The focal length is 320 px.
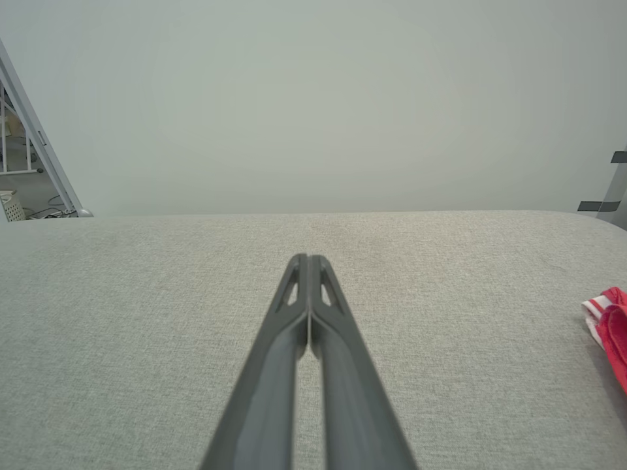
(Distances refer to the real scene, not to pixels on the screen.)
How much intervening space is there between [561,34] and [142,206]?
0.892m

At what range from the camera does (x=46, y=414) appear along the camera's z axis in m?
0.221

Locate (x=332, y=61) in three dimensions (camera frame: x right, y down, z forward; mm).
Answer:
(32, -292, 533)

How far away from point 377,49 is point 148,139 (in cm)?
50.1

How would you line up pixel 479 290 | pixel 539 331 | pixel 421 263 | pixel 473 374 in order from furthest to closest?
1. pixel 421 263
2. pixel 479 290
3. pixel 539 331
4. pixel 473 374

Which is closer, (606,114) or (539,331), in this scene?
(539,331)

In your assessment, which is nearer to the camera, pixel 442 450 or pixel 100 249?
pixel 442 450

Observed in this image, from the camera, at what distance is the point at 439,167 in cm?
60.2

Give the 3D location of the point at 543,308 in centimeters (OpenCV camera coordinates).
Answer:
(20.0, 6.4, 28.4)

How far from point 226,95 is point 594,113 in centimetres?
61.9

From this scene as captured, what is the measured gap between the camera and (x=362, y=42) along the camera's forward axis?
0.510 metres

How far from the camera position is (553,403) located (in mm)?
213

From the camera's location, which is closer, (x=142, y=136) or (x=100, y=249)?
(x=100, y=249)

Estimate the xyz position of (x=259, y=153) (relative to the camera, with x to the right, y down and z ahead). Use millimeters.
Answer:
(-111, -168, 650)

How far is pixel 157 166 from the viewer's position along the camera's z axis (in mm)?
714

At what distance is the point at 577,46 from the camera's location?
464 millimetres

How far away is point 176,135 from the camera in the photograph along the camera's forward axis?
0.662 m

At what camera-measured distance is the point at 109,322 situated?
29.1 cm

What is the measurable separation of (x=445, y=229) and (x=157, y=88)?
58.7cm

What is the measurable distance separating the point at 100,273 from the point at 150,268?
0.197ft

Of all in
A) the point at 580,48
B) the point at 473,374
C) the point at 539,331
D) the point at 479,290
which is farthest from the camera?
the point at 580,48

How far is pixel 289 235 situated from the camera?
0.411 meters

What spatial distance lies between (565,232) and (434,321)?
9.96 inches
